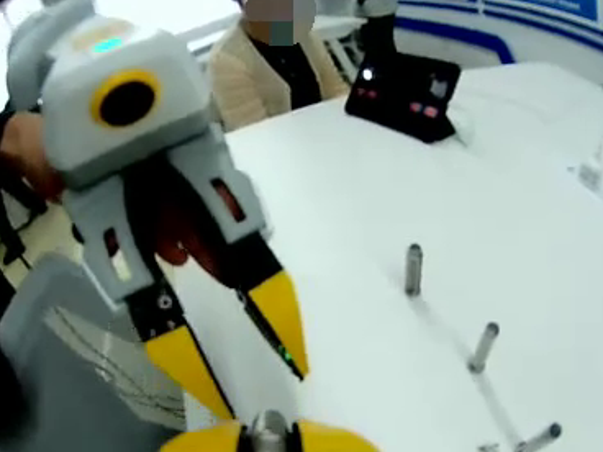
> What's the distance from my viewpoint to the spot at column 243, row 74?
90.7 cm.
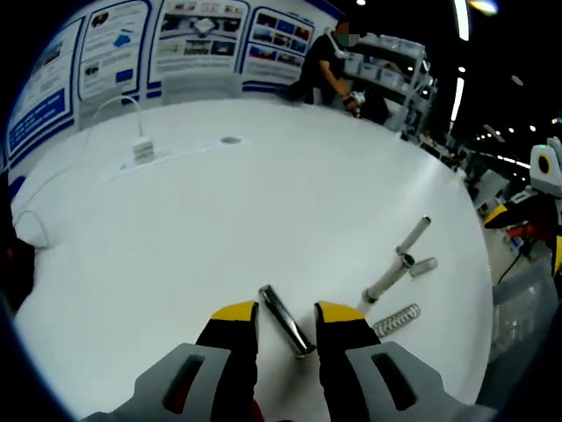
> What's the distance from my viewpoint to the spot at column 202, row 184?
21.7 cm.
